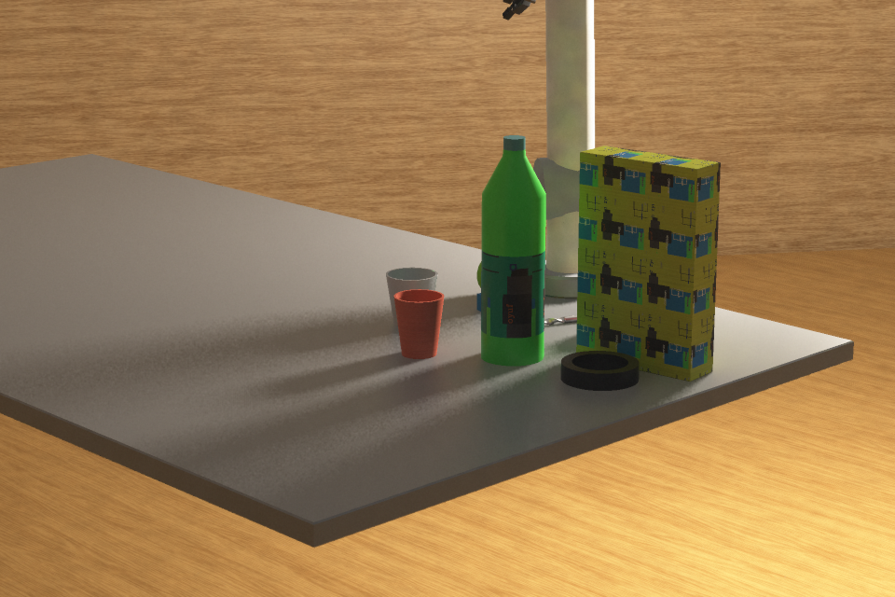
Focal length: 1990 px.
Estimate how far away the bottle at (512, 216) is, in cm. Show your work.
Real size ≈ 31.7 cm
Opposite edges: (511, 366), (514, 135)
Apparent size = sqrt((514 - 511)^2 + (366 - 135)^2) = 231 px
Distance from the camera = focal length * real size / apparent size = 1990 * 31.7 / 231 = 273.1 cm
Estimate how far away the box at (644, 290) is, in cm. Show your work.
Real size ≈ 29.8 cm
Opposite edges: (642, 370), (650, 152)
Apparent size = sqrt((650 - 642)^2 + (370 - 152)^2) = 218 px
Distance from the camera = focal length * real size / apparent size = 1990 * 29.8 / 218 = 272.0 cm
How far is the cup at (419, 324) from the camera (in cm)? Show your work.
Real size ≈ 5.8 cm
Opposite edges: (398, 324), (440, 324)
Apparent size = 440 - 398 = 42 px
Distance from the camera = focal length * real size / apparent size = 1990 * 5.8 / 42 = 274.8 cm
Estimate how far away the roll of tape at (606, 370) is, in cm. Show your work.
Real size ≈ 10.1 cm
Opposite edges: (561, 370), (638, 370)
Apparent size = 638 - 561 = 77 px
Distance from the camera = focal length * real size / apparent size = 1990 * 10.1 / 77 = 261.0 cm
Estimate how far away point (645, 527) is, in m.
4.170
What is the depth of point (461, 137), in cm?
617.8
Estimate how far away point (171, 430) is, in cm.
247.6
